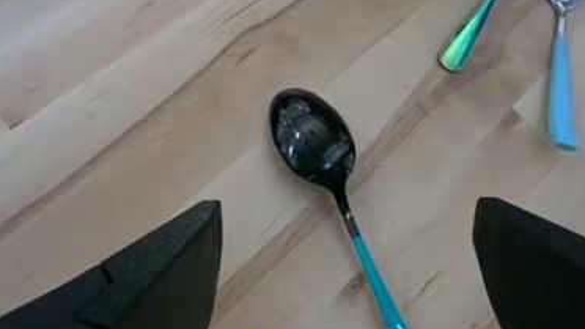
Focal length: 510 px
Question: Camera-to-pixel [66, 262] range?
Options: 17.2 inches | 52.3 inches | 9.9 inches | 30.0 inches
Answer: 9.9 inches

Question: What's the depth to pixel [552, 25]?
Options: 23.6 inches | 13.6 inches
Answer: 13.6 inches

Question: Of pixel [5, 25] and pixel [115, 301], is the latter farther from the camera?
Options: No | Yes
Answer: No

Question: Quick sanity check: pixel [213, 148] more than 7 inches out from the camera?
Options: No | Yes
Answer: Yes

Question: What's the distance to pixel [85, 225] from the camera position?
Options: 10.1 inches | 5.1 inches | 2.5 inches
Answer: 10.1 inches

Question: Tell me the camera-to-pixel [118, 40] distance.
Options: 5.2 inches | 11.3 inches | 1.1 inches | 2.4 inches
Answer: 11.3 inches

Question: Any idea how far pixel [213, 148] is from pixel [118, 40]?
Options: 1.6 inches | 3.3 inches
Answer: 3.3 inches

